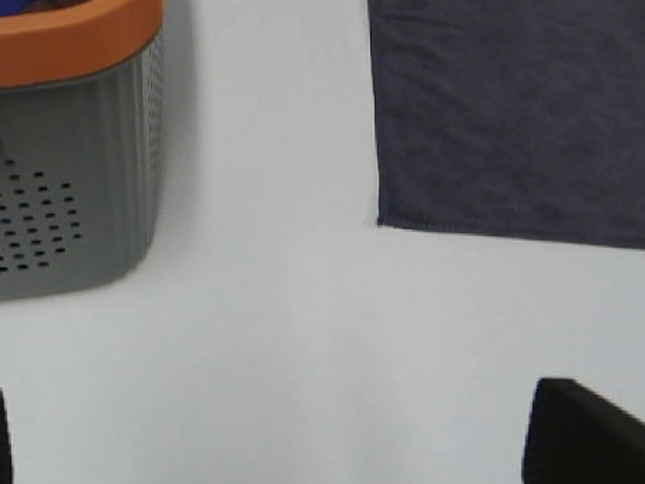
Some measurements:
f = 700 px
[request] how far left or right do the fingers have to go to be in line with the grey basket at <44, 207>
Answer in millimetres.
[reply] The arm's lateral step to align the jaws with the grey basket at <44, 207> is 103 millimetres left.
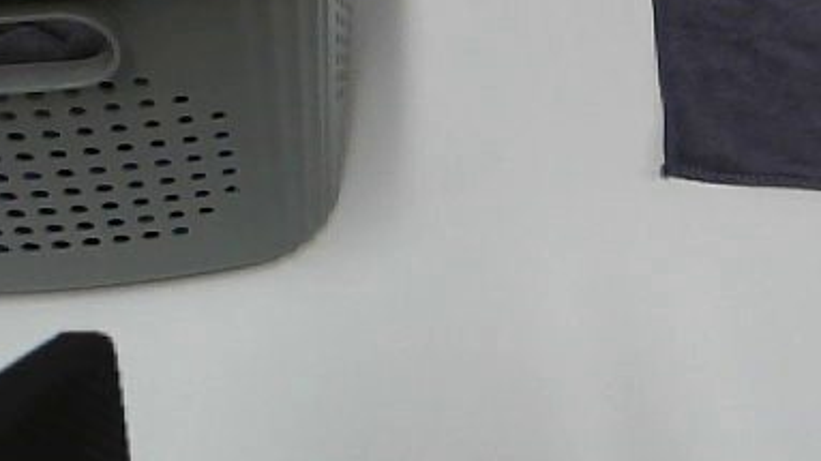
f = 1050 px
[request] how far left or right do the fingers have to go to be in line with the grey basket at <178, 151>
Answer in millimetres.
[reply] The arm's lateral step to align the jaws with the grey basket at <178, 151> is 108 millimetres left.
